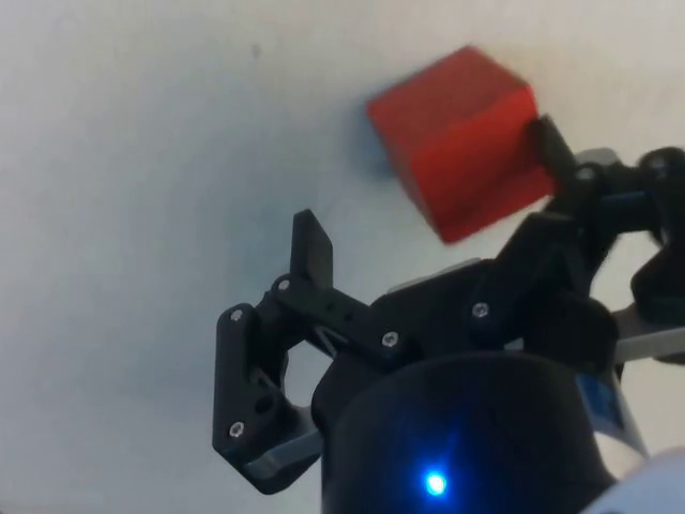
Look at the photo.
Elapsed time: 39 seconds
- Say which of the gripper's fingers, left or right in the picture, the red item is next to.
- The red item is next to the finger on the right.
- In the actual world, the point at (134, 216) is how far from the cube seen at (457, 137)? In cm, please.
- around 17.1 cm
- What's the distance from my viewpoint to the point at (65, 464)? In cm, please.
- around 47.1 cm
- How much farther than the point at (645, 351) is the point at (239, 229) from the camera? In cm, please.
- around 17.4 cm
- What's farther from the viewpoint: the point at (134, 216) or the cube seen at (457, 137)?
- the point at (134, 216)
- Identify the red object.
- It is a red cube-shaped block.
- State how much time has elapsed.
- 39 seconds
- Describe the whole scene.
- A black robotic gripper with two open fingers reaches over a plain, pale surface. A red block sits near its right finger, and a bright blue light glows on the gripper's body.
